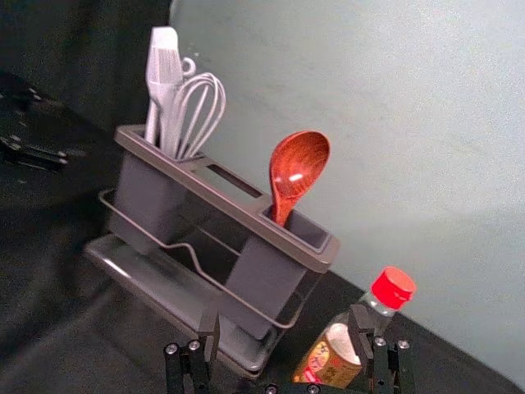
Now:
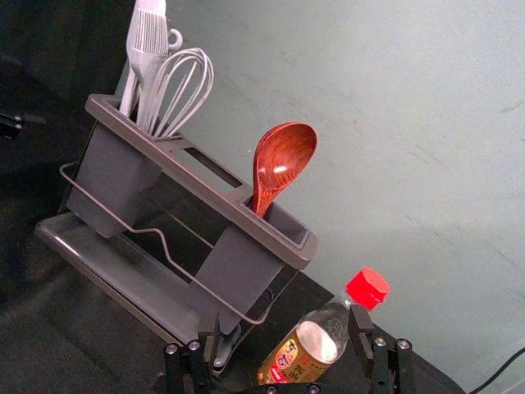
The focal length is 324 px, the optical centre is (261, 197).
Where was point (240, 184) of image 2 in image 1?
[260, 194]
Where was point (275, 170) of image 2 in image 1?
[291, 178]
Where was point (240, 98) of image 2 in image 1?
[264, 108]
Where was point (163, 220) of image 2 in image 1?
[194, 234]
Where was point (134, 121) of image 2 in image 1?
[158, 146]
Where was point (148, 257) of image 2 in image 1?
[184, 269]
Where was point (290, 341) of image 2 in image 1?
[321, 344]
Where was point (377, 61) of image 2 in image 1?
[398, 54]
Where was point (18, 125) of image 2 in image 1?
[62, 160]
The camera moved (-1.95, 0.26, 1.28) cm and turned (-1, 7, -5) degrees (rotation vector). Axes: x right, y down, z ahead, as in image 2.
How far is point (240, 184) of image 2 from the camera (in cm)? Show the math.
In image 1: (260, 194)
Lens distortion: small
With the camera's turn undone = (260, 194) rotated by (1, -7, 5) degrees = (221, 186)
Shift in x = 221 - 240 = -19 px
Pixels from centre = 221 - 261 = -40 px
Depth = (focal length * move right - pixels from centre * move ahead) / shift = (324 * (-1.95) - (-40) * 1.28) / (-19) = (-631.8 - (-51.2)) / (-19) = -580.6 / (-19) = 30.6 cm
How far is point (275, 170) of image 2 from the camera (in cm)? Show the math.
In image 1: (291, 178)
Lens distortion: small
With the camera's turn undone = (291, 178) rotated by (1, -7, 5) degrees = (253, 173)
Shift in x = 253 - 275 = -22 px
Pixels from centre = 253 - 261 = -8 px
Depth = (focal length * move right - pixels from centre * move ahead) / shift = (324 * (-1.95) - (-8) * 1.28) / (-22) = (-631.8 - (-10.24)) / (-22) = -621.56 / (-22) = 28.3 cm
